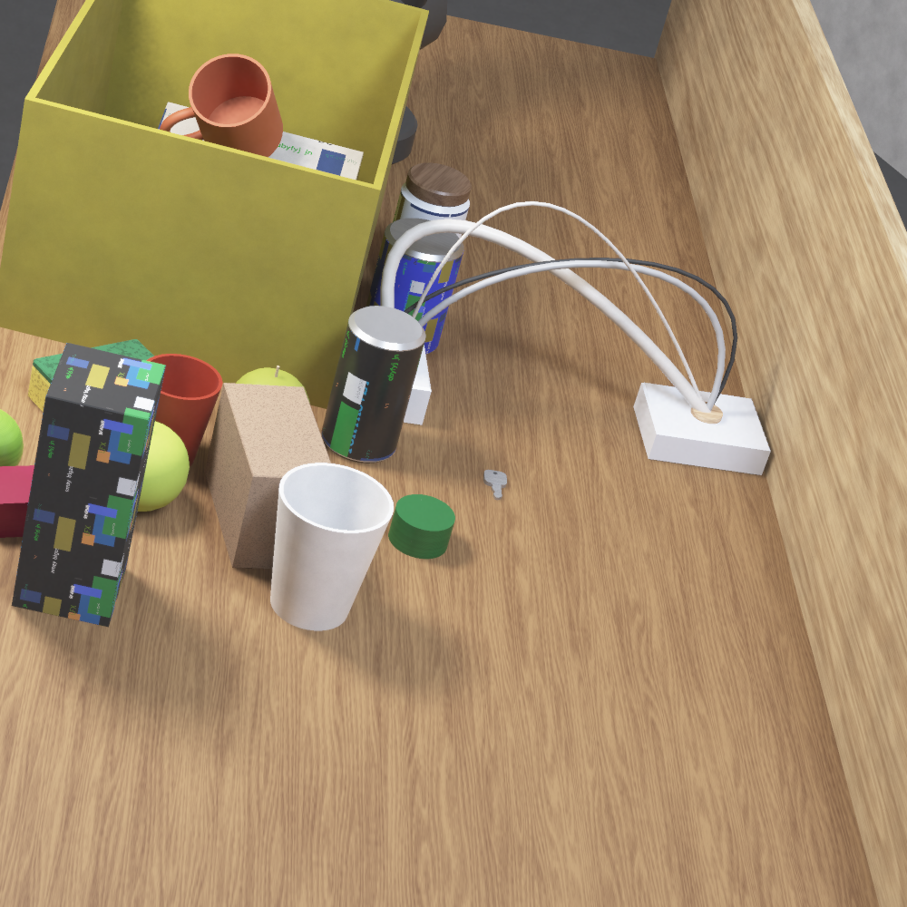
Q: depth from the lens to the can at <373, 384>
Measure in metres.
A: 1.90 m
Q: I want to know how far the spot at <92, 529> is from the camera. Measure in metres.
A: 1.64 m
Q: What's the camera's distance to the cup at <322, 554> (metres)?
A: 1.69 m
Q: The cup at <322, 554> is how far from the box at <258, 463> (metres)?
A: 0.10 m
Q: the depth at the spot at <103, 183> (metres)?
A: 1.90 m
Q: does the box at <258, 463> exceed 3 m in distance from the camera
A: no
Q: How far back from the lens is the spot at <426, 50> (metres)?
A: 2.69 m
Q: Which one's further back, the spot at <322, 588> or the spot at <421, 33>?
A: the spot at <421, 33>
